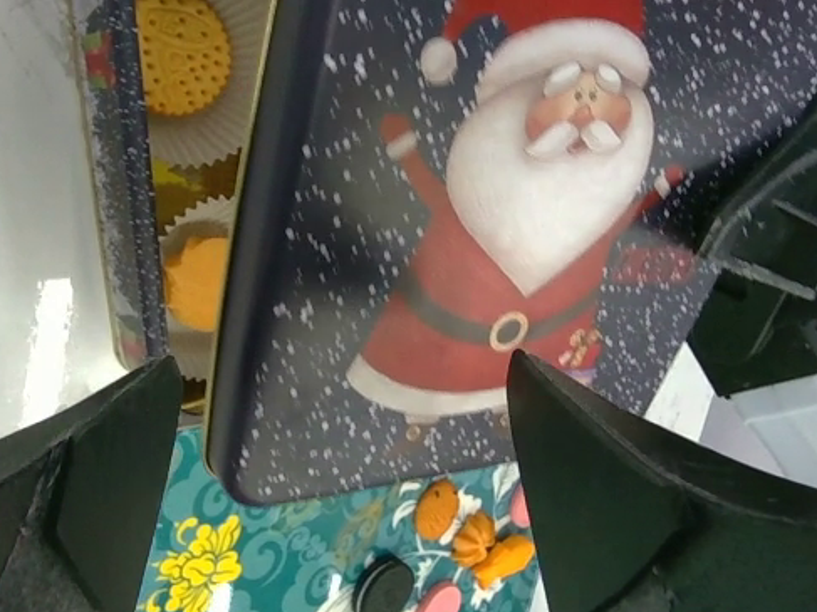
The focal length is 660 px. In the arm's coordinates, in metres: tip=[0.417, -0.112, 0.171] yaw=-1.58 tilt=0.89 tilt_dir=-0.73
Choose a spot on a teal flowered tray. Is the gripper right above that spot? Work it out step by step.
Teal flowered tray: pixel (242, 577)
Where the gripper would land: (310, 359)
Offset right in the picture ≈ 0.060 m, ignoring height (the point only appears left of the landing spot because of the viewpoint)
Offset up in the picture ≈ -0.185 m
Picture right, in the arm's axes = (cos(yaw), sin(yaw)) = (cos(-1.58), sin(-1.58)) = (-0.009, -1.000)
Picture up, in the arm's axes = (-sin(yaw), cos(yaw)) = (1.000, -0.009)
Move = offset right × picture right + offset up × picture up = 0.060 × (-0.009, -1.000) + (-0.185) × (1.000, -0.009) = (-0.186, -0.058) m
Goal = tip + move = (0.417, -0.112) + (-0.186, -0.058) = (0.231, -0.170) m
Length of the move = √((-0.186)² + (-0.058)²) = 0.195 m
Lined up (within 0.02 m)? 0.195 ≥ 0.02, so no
